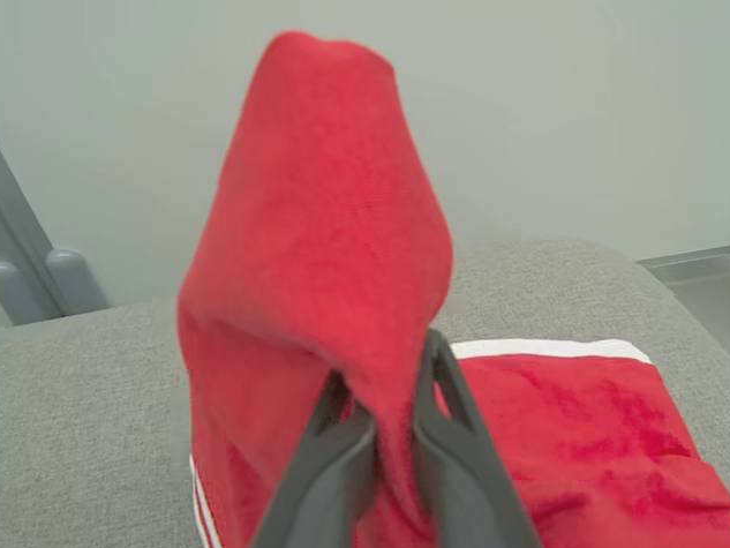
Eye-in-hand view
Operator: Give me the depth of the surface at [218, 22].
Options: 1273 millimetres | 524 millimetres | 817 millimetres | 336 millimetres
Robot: 524 millimetres
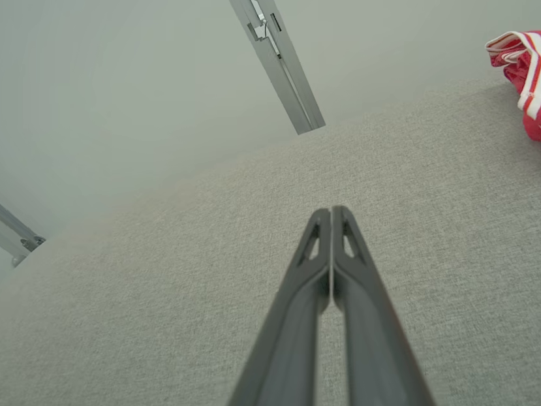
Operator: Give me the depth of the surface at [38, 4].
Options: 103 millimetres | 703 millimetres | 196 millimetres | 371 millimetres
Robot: 703 millimetres
